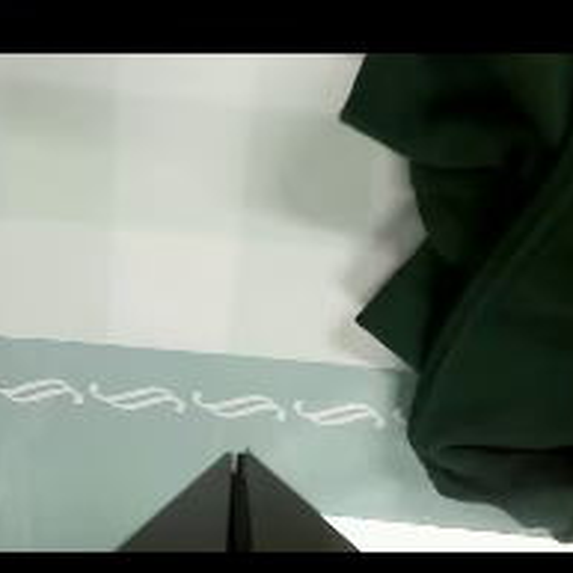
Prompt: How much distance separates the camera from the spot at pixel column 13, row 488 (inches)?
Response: 10.2 in

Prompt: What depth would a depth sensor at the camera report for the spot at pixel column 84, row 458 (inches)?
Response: 10.2 in

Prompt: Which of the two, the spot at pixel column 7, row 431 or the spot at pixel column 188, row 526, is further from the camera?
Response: the spot at pixel column 7, row 431

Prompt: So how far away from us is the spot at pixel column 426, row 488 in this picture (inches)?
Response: 11.0 in

